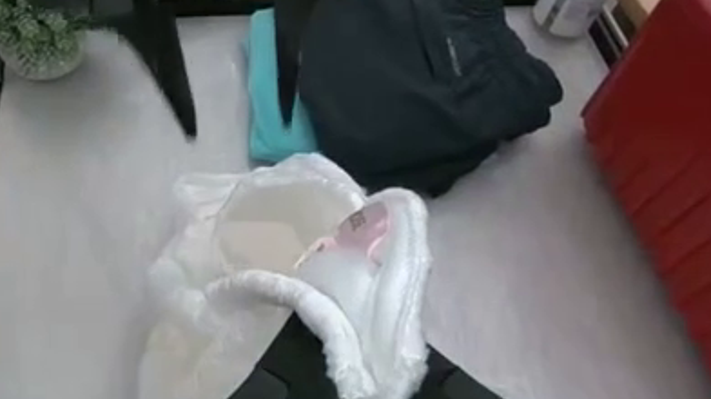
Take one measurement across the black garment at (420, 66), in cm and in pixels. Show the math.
True size: about 23.4 cm
Edges: (313, 128), (503, 20)
Apparent size = sqrt((503 - 313)^2 + (128 - 20)^2) = 219 px
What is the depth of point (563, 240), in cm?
58.6
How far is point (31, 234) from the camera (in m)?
0.552
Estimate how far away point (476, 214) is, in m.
0.596
